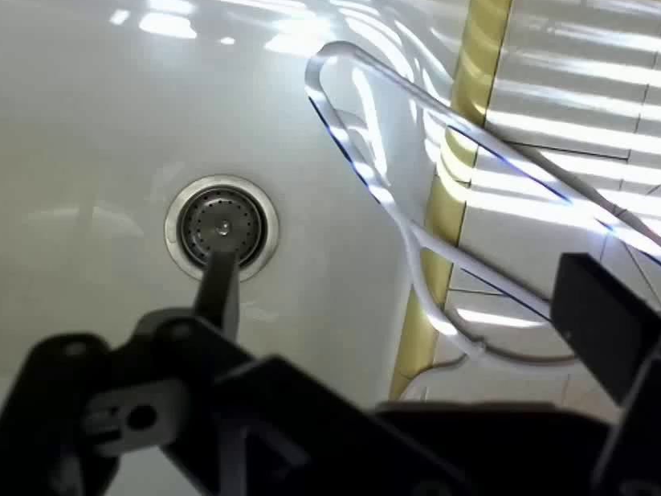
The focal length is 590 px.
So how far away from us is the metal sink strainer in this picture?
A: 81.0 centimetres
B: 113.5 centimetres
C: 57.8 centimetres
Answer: C
